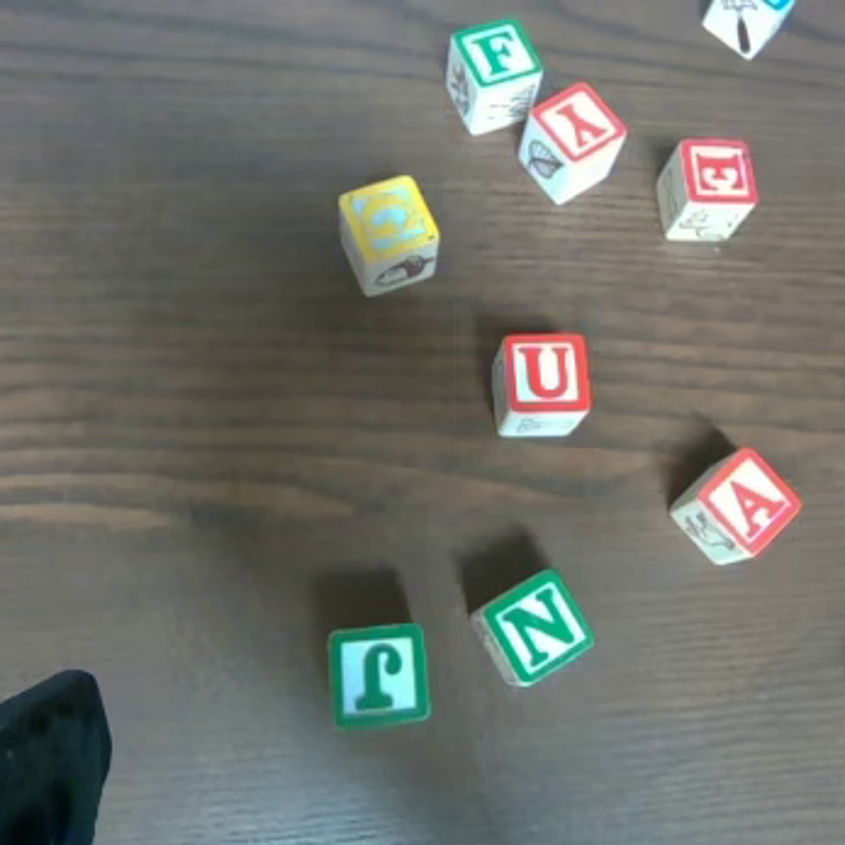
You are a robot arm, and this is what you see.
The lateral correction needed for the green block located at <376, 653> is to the left.
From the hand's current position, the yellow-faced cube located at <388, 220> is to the left.
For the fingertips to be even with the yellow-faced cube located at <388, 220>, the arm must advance 23 cm.
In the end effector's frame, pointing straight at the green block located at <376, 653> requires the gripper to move down.
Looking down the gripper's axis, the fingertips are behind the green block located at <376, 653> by 13 cm.
